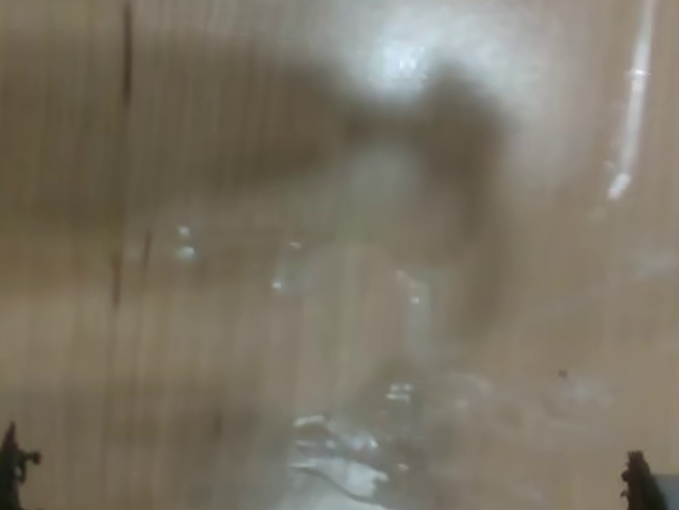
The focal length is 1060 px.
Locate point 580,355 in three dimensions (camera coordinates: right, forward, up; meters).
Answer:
(0.048, 0.213, -0.020)

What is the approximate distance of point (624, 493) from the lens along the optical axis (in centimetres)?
21.9

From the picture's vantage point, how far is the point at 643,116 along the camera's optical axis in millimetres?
207

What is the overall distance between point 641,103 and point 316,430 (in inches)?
3.51

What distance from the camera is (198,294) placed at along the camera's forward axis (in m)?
0.198

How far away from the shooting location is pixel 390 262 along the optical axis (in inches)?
8.01

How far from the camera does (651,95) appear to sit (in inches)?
8.15

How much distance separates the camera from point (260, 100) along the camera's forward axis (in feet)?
0.638

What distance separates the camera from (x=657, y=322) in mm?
215

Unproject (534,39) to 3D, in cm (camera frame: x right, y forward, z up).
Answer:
(3.7, 20.1, 4.1)

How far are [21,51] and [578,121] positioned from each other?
0.342 ft

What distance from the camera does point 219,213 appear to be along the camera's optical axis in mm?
196

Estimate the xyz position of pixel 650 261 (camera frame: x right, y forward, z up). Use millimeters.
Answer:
(62, 212, -1)

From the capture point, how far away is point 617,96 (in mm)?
206

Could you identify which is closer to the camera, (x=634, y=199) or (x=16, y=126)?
(x=16, y=126)

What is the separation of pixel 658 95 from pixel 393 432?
83 mm

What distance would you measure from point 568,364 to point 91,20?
112mm

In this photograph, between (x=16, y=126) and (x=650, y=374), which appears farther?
(x=650, y=374)

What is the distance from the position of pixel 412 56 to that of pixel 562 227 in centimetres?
4.5

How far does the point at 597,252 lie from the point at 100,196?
3.80 inches
